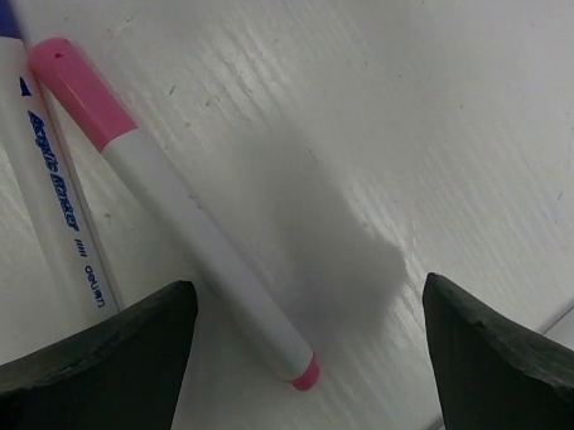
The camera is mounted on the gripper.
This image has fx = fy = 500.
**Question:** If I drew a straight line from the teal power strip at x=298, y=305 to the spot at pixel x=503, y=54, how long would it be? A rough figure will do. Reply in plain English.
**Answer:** This image doesn't seem to have a teal power strip in it.

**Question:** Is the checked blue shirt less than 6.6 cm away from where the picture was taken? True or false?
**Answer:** The camera can't see the checked blue shirt from here.

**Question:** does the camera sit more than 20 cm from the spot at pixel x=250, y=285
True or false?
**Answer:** False

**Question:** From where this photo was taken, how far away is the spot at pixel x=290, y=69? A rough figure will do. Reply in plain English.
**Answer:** Around 15 cm.

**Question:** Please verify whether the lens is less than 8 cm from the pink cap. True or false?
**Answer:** False

